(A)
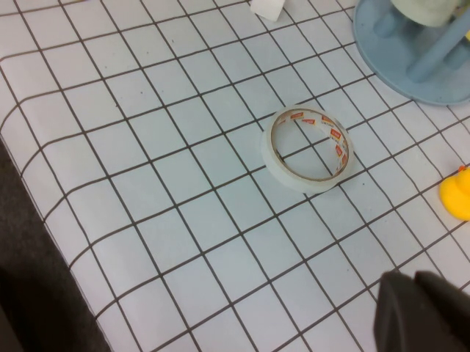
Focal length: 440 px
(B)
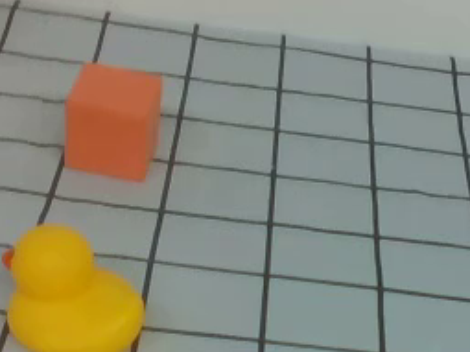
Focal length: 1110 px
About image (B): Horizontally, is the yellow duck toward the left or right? left
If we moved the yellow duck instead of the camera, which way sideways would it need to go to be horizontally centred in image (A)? left
